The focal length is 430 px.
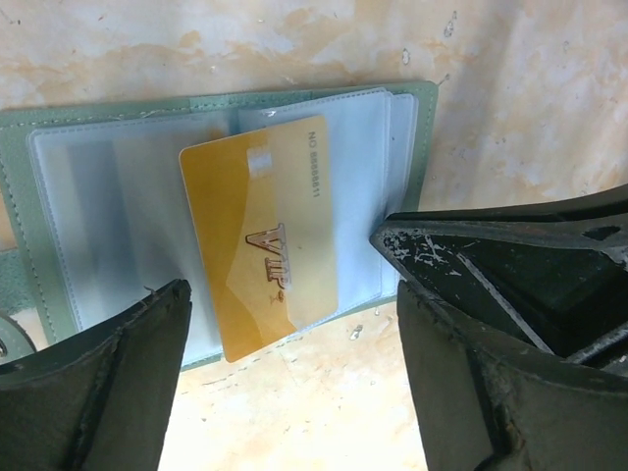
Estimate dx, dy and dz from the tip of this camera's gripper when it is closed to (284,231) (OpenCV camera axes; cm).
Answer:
(-0.3, -2.1, 0.6)

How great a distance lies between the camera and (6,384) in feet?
0.18

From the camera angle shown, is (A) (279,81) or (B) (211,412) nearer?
(A) (279,81)

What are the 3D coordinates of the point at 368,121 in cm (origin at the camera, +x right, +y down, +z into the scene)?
(2.1, -4.4, 16.6)

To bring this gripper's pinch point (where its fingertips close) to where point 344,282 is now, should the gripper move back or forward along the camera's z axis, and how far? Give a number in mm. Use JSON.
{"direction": "forward", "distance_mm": 38}

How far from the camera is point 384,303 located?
0.22 meters

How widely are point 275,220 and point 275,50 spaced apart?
0.06 meters

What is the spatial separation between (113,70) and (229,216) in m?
0.06

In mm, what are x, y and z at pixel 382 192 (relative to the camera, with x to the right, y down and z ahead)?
(29, -18, 184)

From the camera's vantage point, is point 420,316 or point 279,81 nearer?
point 420,316

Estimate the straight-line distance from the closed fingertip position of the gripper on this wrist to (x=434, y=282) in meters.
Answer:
0.06

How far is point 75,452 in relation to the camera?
69 millimetres

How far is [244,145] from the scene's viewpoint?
134 mm

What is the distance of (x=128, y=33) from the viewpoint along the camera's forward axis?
124 mm

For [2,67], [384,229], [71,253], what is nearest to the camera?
[2,67]

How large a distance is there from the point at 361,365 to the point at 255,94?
0.490 ft

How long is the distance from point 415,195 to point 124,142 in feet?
0.42

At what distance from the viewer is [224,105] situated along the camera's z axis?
144mm

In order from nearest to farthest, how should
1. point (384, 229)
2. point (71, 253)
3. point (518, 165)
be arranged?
point (71, 253) < point (384, 229) < point (518, 165)

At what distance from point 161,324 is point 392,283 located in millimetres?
127

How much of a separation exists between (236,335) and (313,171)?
0.221 feet

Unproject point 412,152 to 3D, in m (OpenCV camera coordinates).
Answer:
(0.044, -0.037, 0.191)

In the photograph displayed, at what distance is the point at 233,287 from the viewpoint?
5.91 inches

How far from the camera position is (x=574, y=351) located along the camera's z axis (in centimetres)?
13.6

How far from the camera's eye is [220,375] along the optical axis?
0.18 m

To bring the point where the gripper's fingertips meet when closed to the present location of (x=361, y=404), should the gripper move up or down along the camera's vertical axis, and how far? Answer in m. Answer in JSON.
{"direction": "down", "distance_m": 0.075}

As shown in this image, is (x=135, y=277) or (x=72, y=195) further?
(x=135, y=277)
